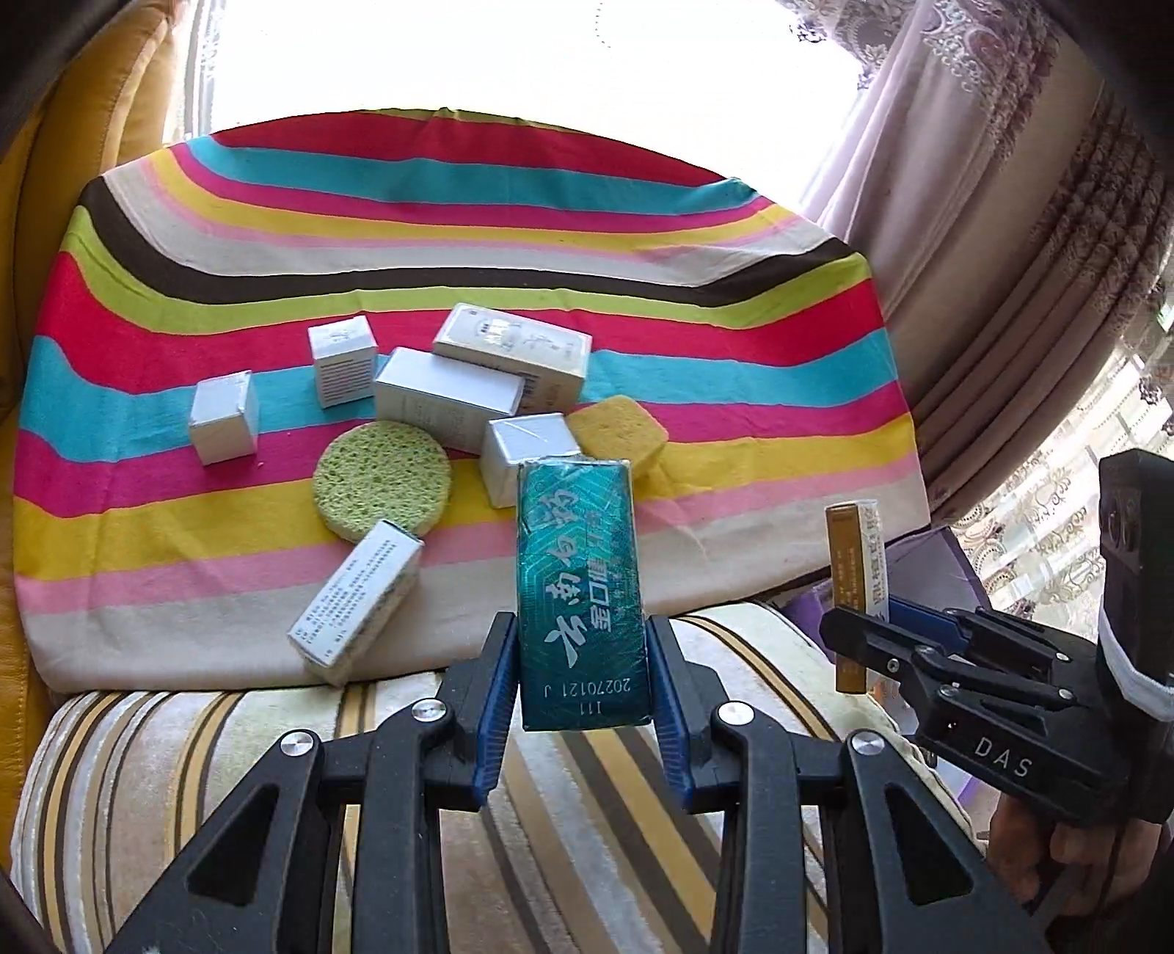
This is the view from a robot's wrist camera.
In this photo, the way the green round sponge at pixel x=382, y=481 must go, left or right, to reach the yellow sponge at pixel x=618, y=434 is right.
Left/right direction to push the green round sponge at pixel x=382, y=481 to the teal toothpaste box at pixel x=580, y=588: right.
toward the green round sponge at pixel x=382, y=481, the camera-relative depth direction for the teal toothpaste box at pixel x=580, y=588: farther
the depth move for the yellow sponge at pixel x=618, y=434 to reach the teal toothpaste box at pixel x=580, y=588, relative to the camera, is closer
